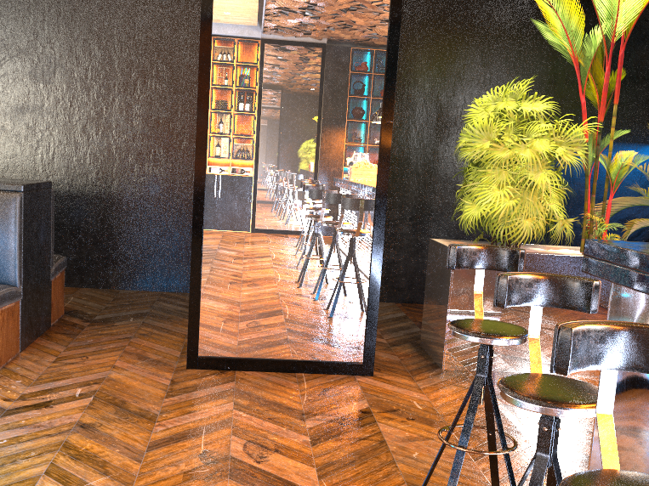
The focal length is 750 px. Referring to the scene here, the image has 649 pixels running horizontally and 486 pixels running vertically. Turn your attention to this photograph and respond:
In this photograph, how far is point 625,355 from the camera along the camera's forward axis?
165cm

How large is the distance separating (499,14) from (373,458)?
542cm

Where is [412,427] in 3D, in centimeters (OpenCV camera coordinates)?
(49, 102, 412)

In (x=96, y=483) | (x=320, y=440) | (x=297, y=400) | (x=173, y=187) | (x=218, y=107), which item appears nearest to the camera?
(x=96, y=483)

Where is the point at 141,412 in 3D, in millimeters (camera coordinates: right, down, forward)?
(-997, 925, 4063)

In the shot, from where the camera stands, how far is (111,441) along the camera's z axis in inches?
143

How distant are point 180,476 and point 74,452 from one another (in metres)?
0.56

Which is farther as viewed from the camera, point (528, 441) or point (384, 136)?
point (384, 136)

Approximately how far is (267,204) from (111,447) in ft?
6.35

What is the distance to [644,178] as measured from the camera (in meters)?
7.99

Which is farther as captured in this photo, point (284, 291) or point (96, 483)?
point (284, 291)

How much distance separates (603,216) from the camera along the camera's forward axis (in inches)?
221

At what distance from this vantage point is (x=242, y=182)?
487cm

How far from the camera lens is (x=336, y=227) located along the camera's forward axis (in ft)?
16.3

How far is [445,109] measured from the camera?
7.71m

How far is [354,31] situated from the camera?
483 cm

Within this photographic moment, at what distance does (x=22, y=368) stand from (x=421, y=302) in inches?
171

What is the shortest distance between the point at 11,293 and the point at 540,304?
362cm

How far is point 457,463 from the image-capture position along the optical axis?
2974mm

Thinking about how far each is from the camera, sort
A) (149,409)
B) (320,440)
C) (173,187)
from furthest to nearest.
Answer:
(173,187) → (149,409) → (320,440)

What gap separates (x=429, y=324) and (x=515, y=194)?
1230 millimetres

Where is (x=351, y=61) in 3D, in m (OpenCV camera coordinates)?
(0.17, -1.15, 4.85)

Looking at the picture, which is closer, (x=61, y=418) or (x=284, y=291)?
(x=61, y=418)
